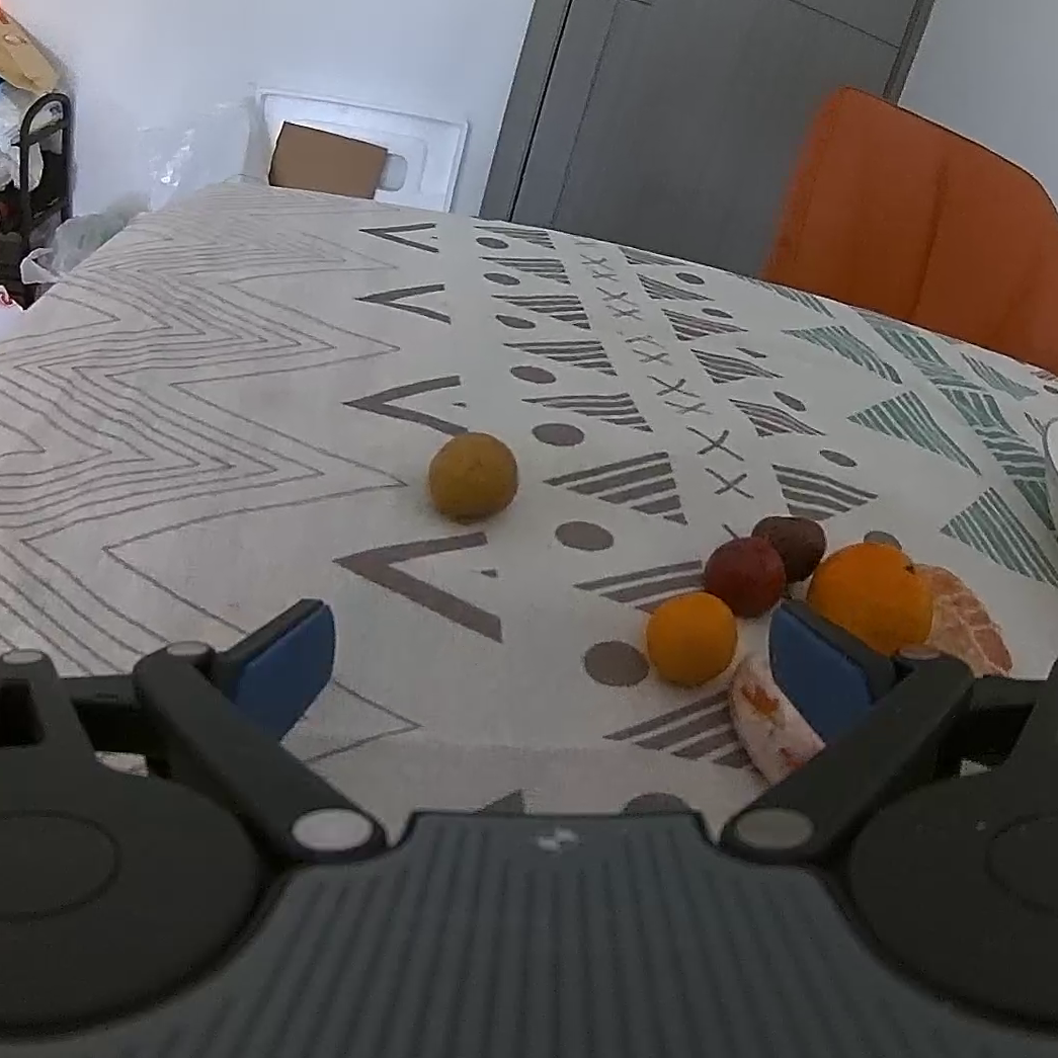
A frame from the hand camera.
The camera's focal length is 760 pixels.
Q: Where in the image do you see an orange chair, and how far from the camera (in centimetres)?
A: (927, 232), 76.7 centimeters
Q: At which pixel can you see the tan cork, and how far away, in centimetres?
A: I'd need a view that shows the tan cork, and this one doesn't.
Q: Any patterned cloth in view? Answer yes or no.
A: Yes.
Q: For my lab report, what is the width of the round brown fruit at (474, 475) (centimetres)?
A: About 2.7 centimeters across.
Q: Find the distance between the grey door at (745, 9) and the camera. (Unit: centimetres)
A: I'd estimate 142.8 centimeters.
